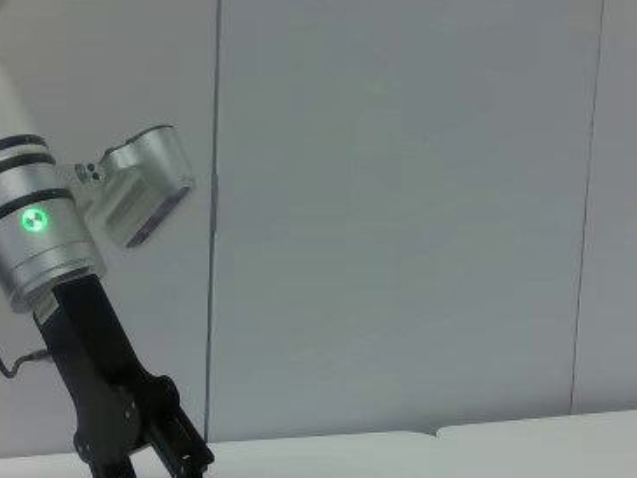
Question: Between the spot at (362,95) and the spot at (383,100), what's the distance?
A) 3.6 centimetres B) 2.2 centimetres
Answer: B

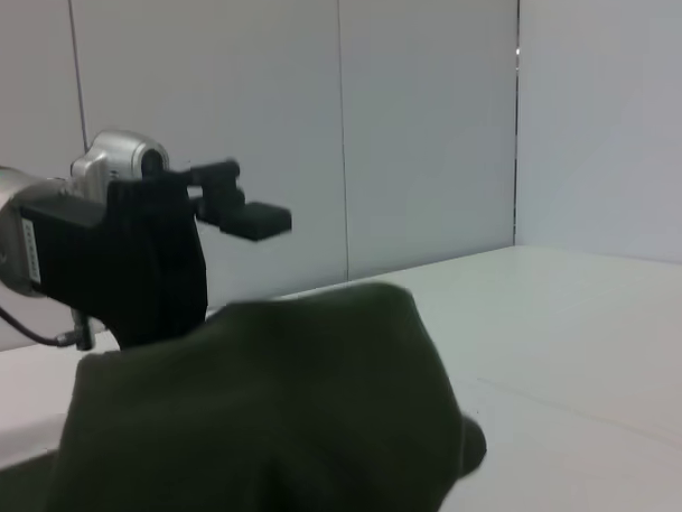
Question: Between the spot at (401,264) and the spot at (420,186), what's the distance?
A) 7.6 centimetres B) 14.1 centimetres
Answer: B

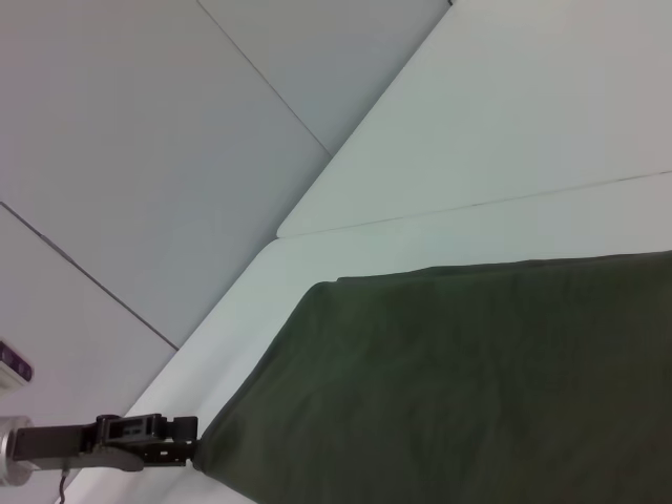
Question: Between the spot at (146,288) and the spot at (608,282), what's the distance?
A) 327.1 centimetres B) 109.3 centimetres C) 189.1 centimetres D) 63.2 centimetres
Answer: D

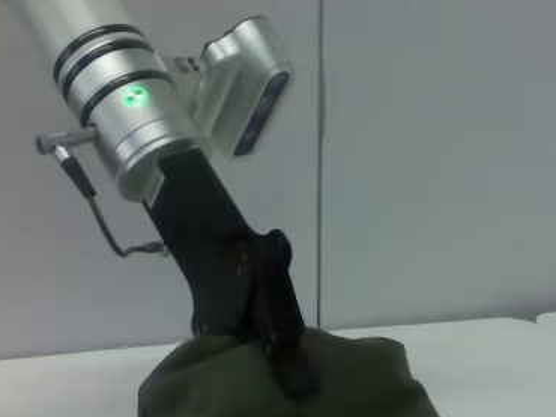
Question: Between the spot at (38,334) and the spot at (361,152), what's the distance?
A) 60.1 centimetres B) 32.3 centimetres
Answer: B

